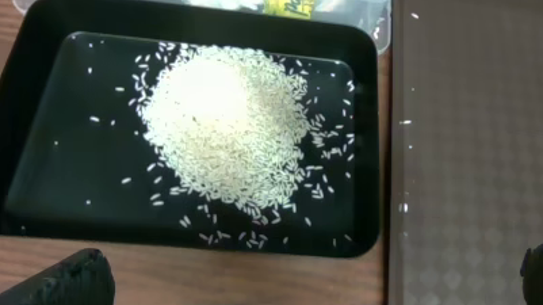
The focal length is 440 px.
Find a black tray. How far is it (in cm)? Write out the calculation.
Location: (50, 160)
Endpoints: (163, 243), (178, 5)
Span in the image = sqrt((178 - 163)^2 + (243 - 5)^2) = 238 px
Real span: about 18.5 cm
Depth = focal length * real span / span in the image = 440 * 18.5 / 238 = 34.2 cm
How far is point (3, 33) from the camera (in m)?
0.37
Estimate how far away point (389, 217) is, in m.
0.34
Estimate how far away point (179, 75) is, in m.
0.37
